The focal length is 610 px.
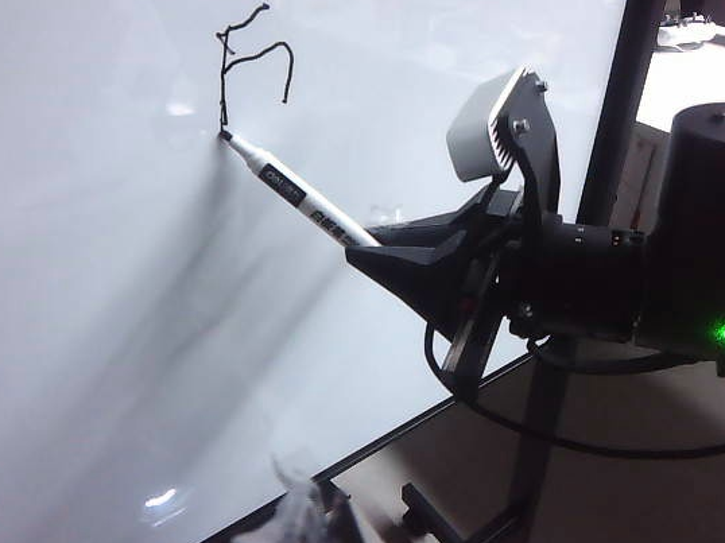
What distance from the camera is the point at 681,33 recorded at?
4.897 feet

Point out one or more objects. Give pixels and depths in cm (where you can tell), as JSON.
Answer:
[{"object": "looping black cable", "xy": [586, 446]}, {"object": "lines", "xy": [249, 58], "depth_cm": 33.9}, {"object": "white pen", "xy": [295, 192], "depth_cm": 34.0}]

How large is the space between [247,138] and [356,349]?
21.8 cm

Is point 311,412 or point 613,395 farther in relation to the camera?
point 613,395

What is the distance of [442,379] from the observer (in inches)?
10.93

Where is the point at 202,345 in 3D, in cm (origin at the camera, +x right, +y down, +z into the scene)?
(-10.7, 5.0, 41.5)

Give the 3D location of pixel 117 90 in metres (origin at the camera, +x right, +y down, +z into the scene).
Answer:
(-0.121, -0.089, 0.308)

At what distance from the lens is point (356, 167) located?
41.9 centimetres

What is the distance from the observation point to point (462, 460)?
4.610 feet

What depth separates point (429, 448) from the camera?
1.438 meters

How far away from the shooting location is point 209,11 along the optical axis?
31.5 centimetres

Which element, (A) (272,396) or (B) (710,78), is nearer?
(A) (272,396)

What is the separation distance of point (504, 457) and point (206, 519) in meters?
1.035

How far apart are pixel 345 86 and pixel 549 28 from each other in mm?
190

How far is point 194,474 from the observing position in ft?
1.535

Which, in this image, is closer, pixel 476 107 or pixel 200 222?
pixel 476 107

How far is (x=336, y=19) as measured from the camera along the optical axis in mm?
359

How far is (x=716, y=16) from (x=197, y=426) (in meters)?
1.762
